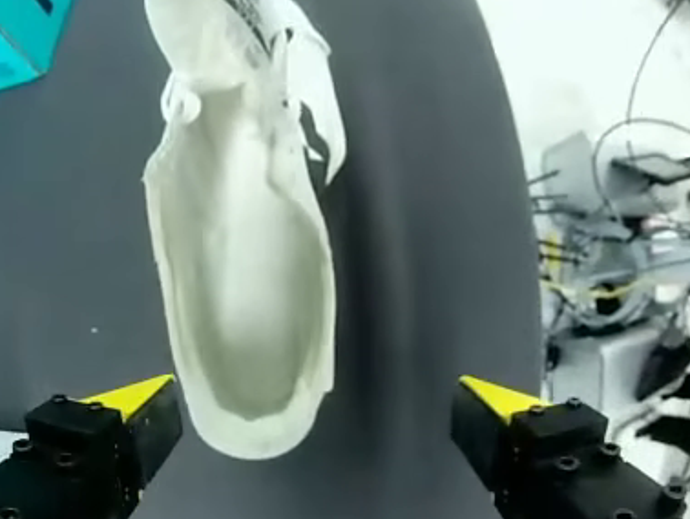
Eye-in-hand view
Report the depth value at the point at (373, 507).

I'd estimate 24.1 centimeters.

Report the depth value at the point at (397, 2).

I'd estimate 28.1 centimeters.

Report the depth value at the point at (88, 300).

I'd estimate 22.3 centimeters.

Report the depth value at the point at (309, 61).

I'd estimate 20.2 centimeters.

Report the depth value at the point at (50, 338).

I'd estimate 21.5 centimeters.

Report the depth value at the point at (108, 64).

I'd estimate 23.8 centimeters.

